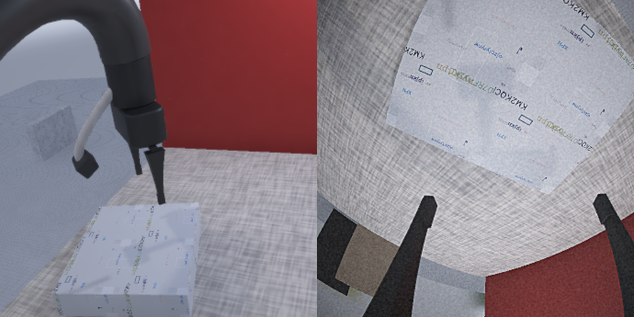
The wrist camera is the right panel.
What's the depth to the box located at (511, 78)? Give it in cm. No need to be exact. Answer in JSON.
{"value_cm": 15}

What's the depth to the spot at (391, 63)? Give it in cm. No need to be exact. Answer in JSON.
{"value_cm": 19}

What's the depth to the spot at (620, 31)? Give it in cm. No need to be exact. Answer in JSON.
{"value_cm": 12}

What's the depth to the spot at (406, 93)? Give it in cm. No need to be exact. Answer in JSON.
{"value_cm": 17}

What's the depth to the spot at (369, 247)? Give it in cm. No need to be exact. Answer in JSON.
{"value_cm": 118}

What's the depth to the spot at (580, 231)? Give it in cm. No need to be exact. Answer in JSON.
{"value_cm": 39}

